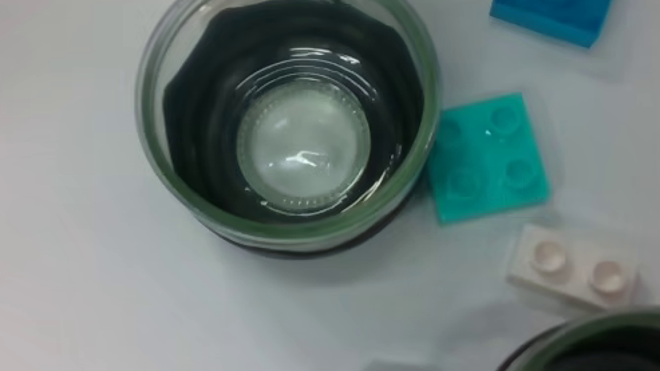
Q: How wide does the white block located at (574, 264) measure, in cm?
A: Just about 1.6 centimetres.
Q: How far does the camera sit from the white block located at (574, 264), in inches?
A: That's 8.8 inches.
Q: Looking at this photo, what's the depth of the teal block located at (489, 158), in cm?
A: Somewhere near 23.5 centimetres.
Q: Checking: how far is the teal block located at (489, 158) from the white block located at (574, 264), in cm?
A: Looks like 3.7 centimetres.
